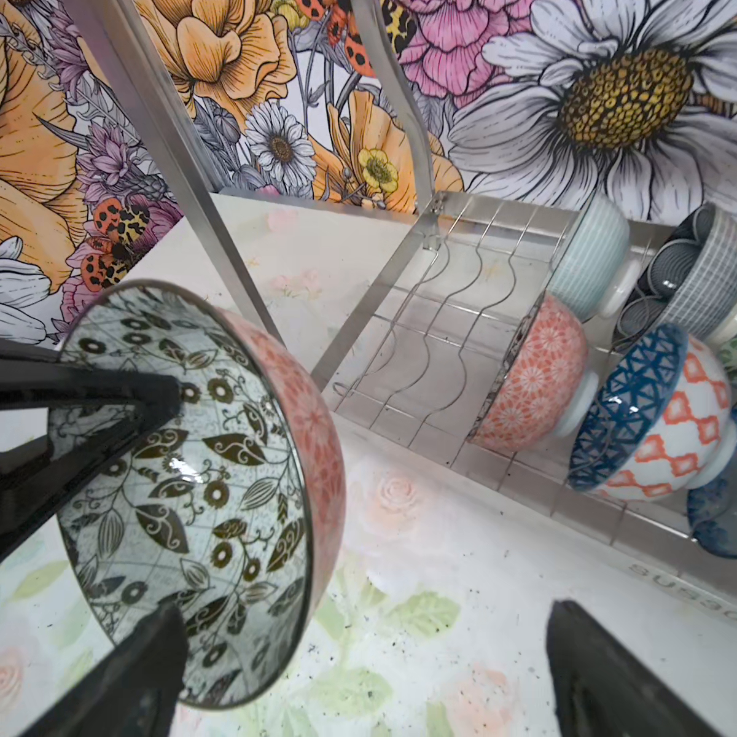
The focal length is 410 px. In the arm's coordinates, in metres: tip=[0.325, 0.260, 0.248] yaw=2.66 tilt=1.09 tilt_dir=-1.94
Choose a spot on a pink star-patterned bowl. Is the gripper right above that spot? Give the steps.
Pink star-patterned bowl: at (540, 397)
Spot straight below the gripper: (440, 673)
Gap right in the image ≈ 0.084 m
Gap up in the image ≈ 0.127 m
Image right, in the arm's axes = (cos(yaw), sin(yaw)) = (cos(2.66), sin(2.66)) = (-0.886, 0.463)
Image up, in the arm's axes = (-sin(yaw), cos(yaw)) = (-0.463, -0.886)
Move = gap right · image right + gap up · image up = 0.084 · (-0.886, 0.463) + 0.127 · (-0.463, -0.886) = (-0.133, -0.074) m
Goal = tip + move = (0.325, 0.260) + (-0.133, -0.074) = (0.192, 0.186) m
Length of the move = √((-0.133)² + (-0.074)²) = 0.152 m
Lined up (within 0.02 m)? 0.152 ≥ 0.02, so no
